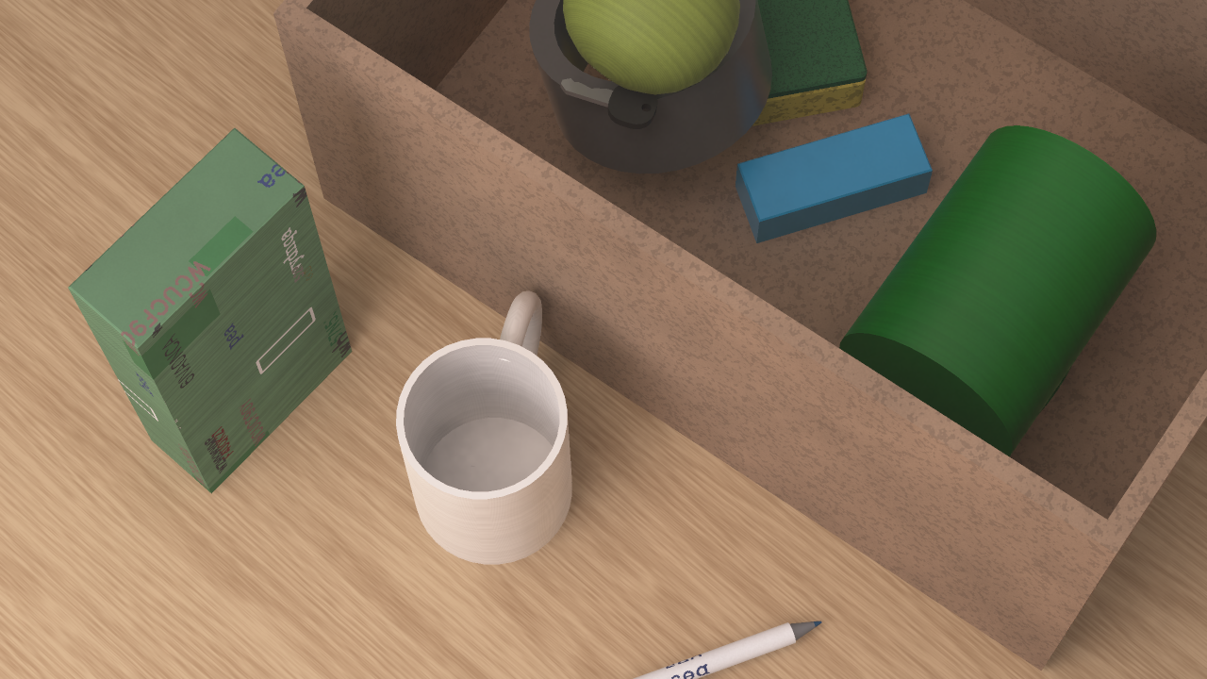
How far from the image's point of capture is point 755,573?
3.420 ft

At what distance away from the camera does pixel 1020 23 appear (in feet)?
3.694

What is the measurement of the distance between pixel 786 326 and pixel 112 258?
252mm

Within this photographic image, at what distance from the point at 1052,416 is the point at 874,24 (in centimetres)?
20.5

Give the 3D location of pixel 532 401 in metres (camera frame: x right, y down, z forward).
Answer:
(-0.030, 0.026, 1.030)

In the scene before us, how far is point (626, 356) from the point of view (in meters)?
1.027

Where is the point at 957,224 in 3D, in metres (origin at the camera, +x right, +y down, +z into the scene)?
(0.143, -0.046, 0.987)

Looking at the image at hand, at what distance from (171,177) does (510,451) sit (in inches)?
8.10

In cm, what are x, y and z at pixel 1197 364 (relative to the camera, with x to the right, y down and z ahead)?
(26.0, 1.1, 107.2)

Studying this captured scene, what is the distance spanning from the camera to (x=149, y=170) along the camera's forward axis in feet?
3.661

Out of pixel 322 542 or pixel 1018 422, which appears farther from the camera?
pixel 322 542

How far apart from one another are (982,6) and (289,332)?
363mm

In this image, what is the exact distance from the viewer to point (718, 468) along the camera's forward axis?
3.478 ft

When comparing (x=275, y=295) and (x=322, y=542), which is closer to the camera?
(x=275, y=295)

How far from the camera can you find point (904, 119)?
1.091 meters

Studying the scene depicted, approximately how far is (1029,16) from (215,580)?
1.457 feet

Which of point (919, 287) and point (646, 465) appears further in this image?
point (646, 465)

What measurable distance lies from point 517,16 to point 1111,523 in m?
0.409

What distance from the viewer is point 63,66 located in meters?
1.136

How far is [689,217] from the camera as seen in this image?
1101mm

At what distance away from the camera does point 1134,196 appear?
3.251 ft
